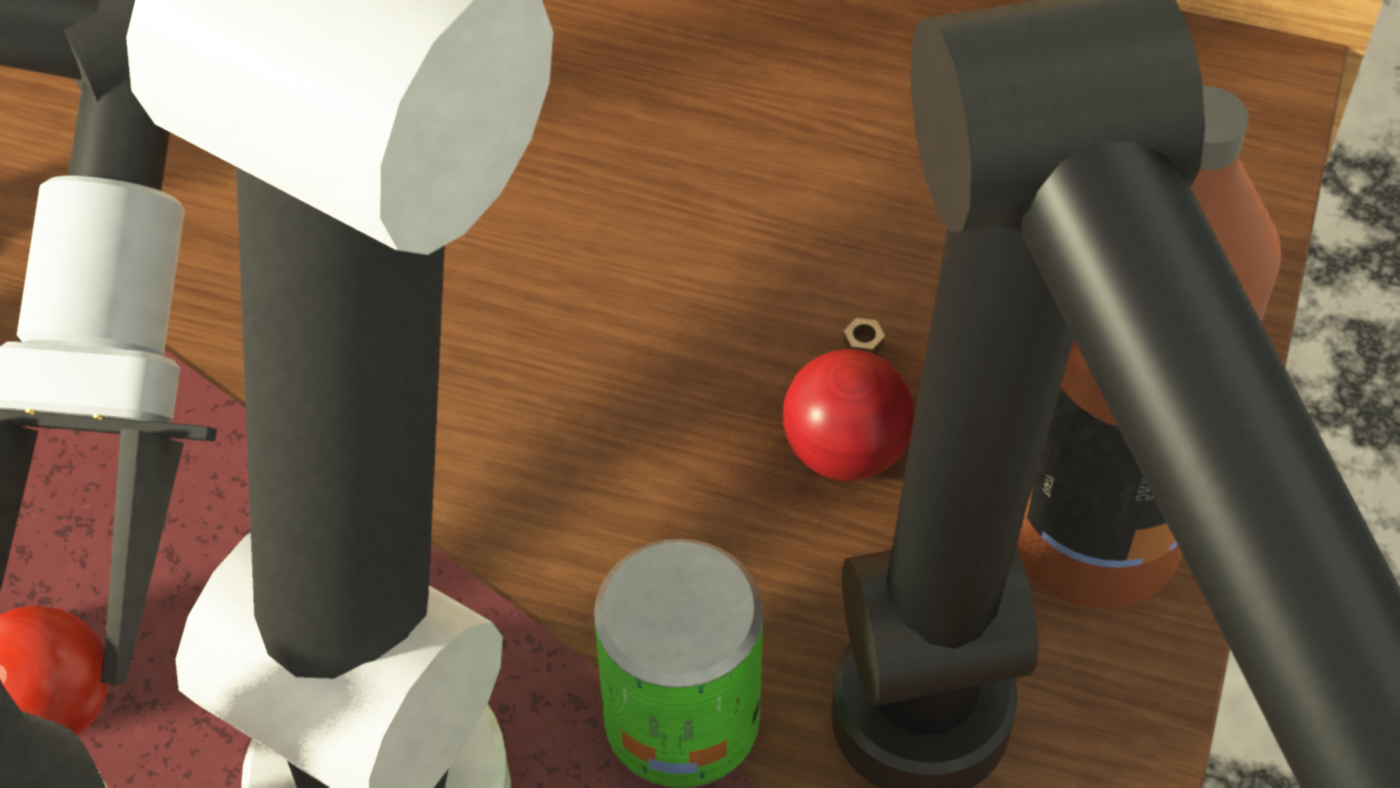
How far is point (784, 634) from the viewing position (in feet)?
3.479

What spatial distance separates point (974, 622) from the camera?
2.964 feet

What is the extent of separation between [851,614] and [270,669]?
0.260m

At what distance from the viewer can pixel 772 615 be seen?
106.6 centimetres

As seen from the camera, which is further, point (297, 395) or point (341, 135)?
point (297, 395)

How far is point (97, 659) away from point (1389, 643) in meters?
0.570

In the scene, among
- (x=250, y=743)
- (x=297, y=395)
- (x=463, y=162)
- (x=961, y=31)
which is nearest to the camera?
(x=961, y=31)

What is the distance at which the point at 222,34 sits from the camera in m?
0.654

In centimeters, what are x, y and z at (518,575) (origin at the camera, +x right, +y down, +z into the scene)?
(-9.1, 9.1, 108.1)

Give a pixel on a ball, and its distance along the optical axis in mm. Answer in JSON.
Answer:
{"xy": [848, 415], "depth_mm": 1062}

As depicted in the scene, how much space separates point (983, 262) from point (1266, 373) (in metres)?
0.108

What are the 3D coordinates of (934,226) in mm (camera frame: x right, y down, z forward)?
(132, -94, 1209)

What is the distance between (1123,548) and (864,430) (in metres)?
0.138

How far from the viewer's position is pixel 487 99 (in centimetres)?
67.9

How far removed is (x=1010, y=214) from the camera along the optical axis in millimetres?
639

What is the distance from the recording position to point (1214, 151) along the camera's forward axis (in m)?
0.834

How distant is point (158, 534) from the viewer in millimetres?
957

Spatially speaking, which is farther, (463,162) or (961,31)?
(463,162)
